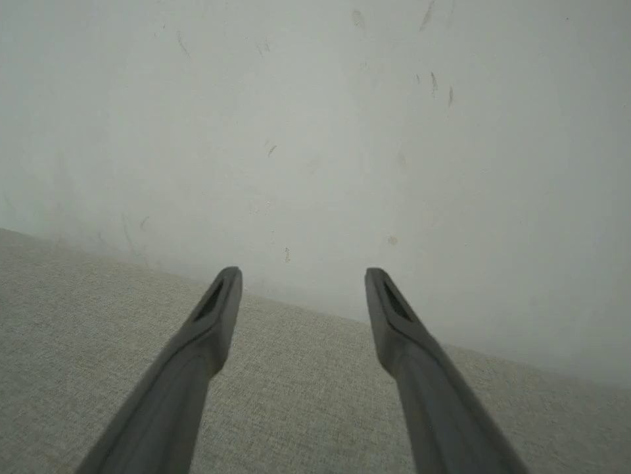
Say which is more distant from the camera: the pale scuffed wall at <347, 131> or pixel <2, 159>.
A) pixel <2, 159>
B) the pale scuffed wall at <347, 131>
A

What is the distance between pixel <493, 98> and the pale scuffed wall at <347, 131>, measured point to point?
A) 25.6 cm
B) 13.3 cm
B

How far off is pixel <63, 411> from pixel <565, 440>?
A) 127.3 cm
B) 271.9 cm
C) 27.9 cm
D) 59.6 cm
C

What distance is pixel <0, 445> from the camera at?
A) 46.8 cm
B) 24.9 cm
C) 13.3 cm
C

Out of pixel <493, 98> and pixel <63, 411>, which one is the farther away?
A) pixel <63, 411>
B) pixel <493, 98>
B

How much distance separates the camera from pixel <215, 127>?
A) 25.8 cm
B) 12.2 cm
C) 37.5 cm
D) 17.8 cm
C

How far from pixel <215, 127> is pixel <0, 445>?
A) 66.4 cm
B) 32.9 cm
B

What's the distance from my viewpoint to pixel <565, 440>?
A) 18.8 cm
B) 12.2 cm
A

